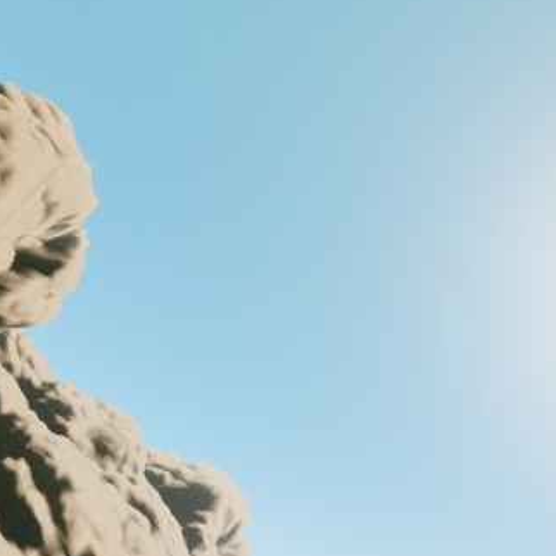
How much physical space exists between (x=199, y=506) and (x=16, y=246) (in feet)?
143

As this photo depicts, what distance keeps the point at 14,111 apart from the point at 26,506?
2278 cm

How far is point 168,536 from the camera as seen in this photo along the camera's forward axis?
40011 millimetres

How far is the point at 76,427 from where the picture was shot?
45567 mm

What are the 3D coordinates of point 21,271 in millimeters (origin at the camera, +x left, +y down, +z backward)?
(13905, -287, -28461)

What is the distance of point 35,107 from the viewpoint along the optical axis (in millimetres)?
26582

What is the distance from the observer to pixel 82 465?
4138 cm

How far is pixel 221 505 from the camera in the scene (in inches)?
2524

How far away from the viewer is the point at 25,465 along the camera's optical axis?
33.7 m

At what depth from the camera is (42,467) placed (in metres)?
35.3

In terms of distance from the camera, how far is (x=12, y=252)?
27.9m

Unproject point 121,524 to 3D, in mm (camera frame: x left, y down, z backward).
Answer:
(11522, 18327, -37555)

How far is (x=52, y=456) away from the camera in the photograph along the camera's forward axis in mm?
36528

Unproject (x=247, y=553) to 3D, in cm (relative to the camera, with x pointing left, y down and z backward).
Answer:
(409, 3827, -7201)
